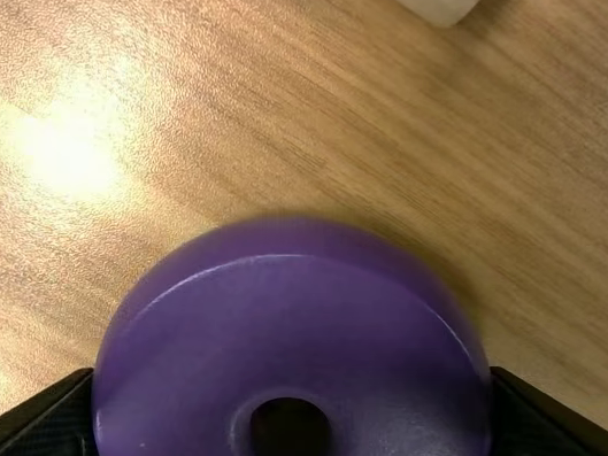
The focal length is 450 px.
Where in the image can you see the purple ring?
(295, 349)

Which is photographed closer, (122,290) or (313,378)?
(313,378)

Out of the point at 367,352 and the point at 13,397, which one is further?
the point at 13,397

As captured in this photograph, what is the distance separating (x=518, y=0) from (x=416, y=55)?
20 millimetres

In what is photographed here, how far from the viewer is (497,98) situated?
0.086m

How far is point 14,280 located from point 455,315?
3.65 inches

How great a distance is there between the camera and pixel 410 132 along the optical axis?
0.287 feet

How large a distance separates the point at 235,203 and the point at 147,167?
0.019 meters

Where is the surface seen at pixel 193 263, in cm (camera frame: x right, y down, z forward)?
(-1.8, 0.6, 7.4)

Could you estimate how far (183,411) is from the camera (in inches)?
2.99

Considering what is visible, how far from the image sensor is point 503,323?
0.097 m

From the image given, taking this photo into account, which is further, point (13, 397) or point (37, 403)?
point (13, 397)

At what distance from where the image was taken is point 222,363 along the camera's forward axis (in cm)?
7.4

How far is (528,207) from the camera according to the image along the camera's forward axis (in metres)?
0.091

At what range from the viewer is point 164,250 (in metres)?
0.094

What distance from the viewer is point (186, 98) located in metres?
0.086

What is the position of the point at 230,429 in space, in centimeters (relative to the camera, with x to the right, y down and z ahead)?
(-1.3, 3.5, 7.7)

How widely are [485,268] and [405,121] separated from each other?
0.115 ft
